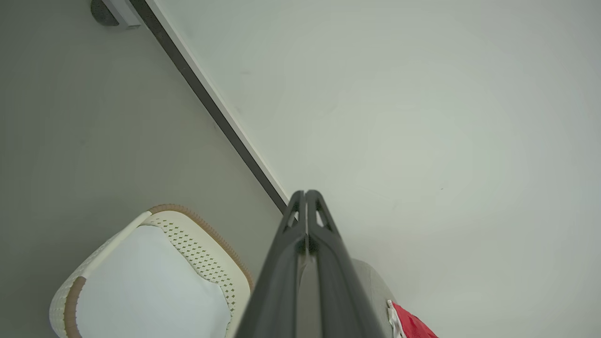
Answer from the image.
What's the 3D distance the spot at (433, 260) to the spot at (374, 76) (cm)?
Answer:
Roughly 80.2 cm
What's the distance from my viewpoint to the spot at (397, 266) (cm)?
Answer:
Roughly 101.9 cm
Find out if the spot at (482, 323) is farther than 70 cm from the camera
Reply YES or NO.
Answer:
YES
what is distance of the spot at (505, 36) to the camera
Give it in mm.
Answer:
Roughly 517 mm
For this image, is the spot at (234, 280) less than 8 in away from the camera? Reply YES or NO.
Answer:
NO
